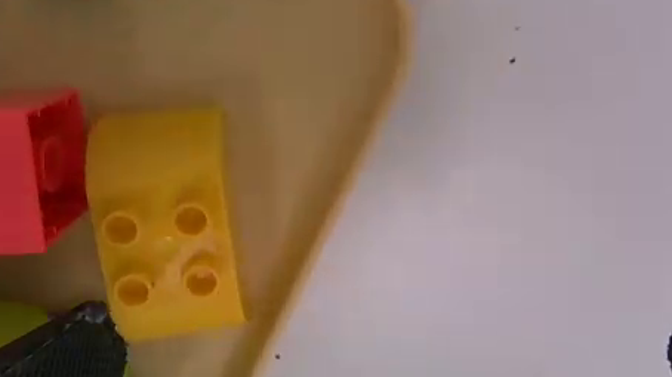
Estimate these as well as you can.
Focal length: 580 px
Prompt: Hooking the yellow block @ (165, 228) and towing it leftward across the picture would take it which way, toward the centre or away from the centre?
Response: Away from the centre

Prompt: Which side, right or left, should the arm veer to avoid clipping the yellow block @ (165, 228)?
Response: Right

